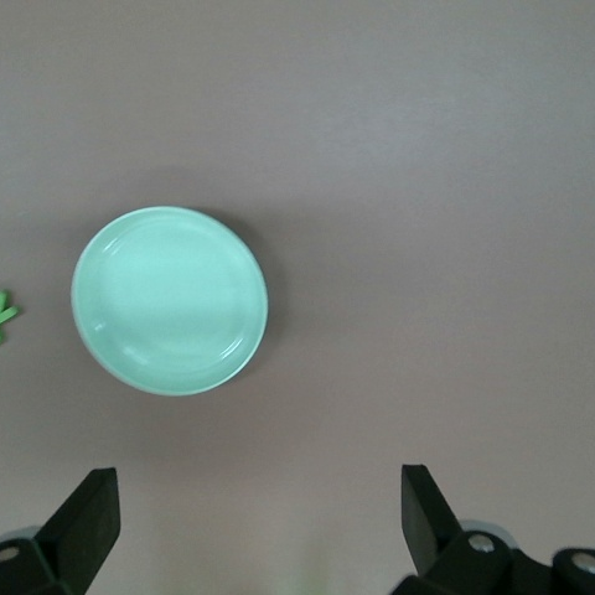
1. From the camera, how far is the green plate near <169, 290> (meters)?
0.507
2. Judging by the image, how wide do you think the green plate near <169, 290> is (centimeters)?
19.9
